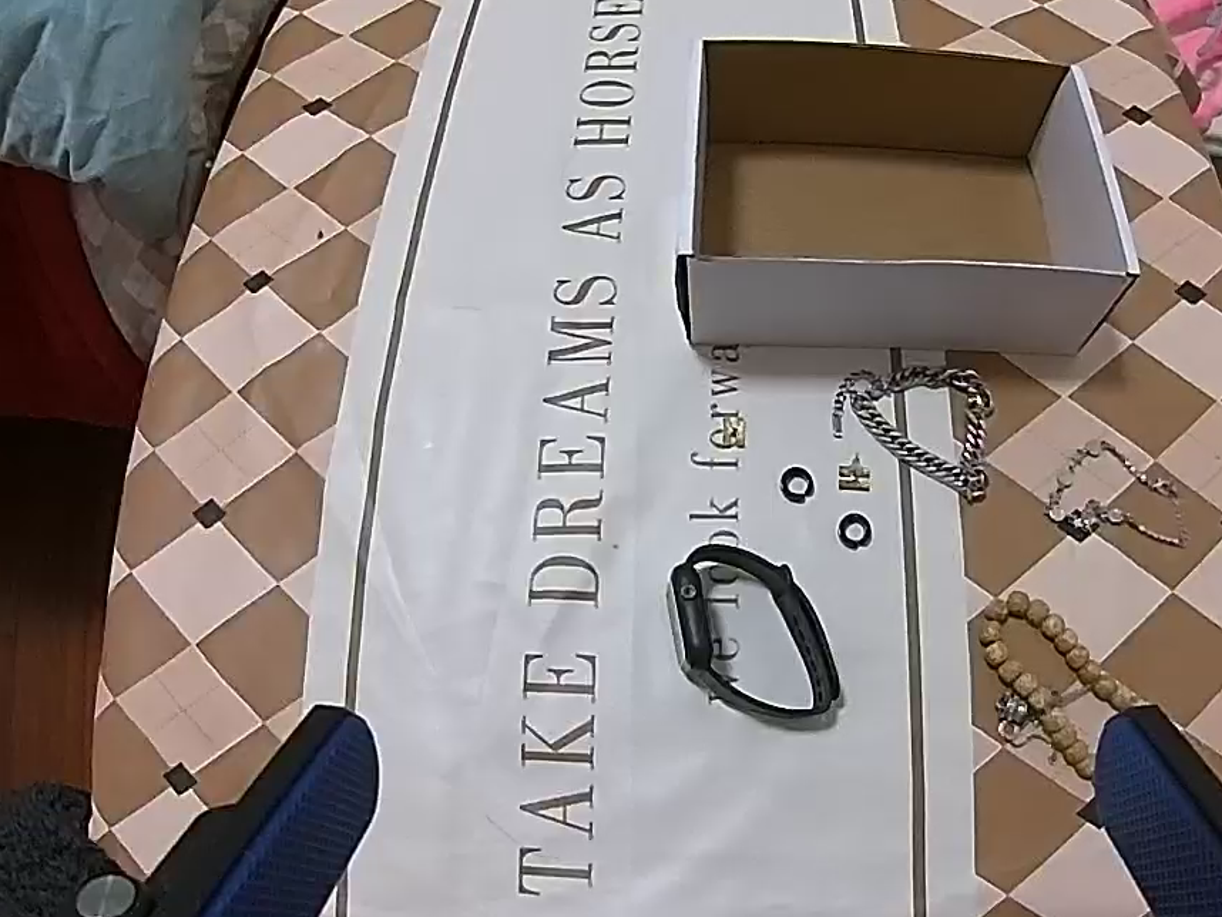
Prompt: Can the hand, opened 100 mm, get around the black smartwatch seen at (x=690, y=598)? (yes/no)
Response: yes

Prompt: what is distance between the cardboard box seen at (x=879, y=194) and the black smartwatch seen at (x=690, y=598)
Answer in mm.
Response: ~215 mm

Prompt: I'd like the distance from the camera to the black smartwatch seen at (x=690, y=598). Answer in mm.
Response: ~323 mm

